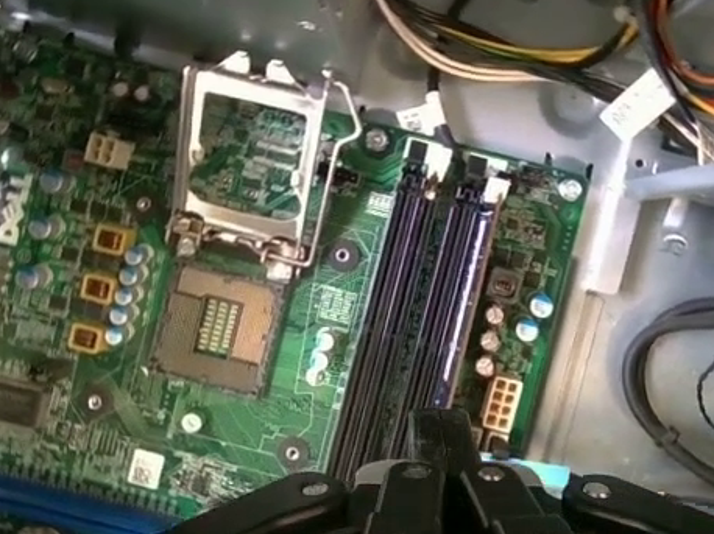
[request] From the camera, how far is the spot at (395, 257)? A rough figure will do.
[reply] About 22 cm.
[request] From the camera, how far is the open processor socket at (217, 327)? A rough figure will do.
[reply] About 23 cm.
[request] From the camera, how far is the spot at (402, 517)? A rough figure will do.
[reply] About 10 cm.
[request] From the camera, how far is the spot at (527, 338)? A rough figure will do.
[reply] About 22 cm.
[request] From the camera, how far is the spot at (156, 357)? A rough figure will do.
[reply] About 23 cm.
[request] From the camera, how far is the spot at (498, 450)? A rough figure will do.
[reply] About 21 cm.
